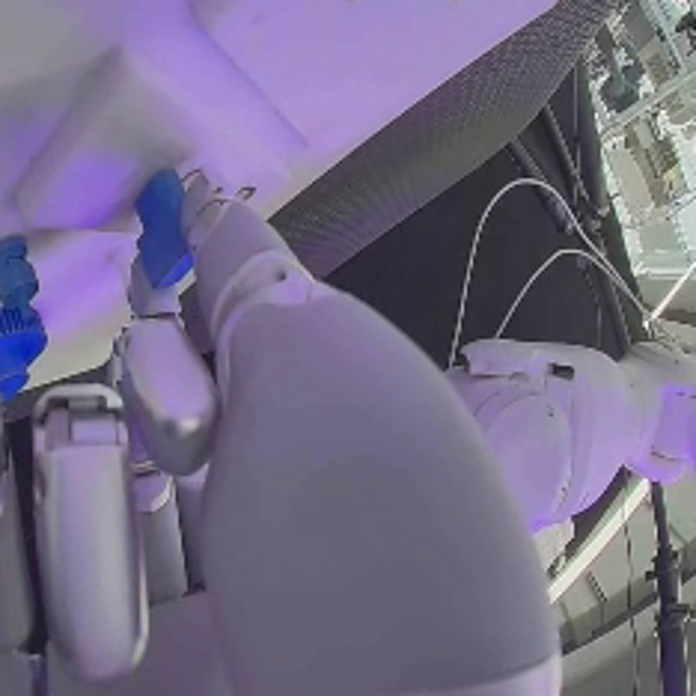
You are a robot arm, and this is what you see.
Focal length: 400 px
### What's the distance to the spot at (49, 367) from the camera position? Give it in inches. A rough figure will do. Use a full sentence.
The z-distance from the camera to the spot at (49, 367) is 8 inches.

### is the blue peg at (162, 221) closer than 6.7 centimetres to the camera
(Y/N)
N

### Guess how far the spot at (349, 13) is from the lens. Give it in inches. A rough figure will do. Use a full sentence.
The distance between the lens and the spot at (349, 13) is 4 inches.

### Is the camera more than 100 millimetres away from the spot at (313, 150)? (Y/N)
Y

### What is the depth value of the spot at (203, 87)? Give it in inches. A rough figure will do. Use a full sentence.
Along the camera's viewing axis, the spot at (203, 87) is 4 inches out.

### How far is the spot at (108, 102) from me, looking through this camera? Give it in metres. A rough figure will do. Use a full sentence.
The estimated depth of the spot at (108, 102) from the camera is 0.08 metres.

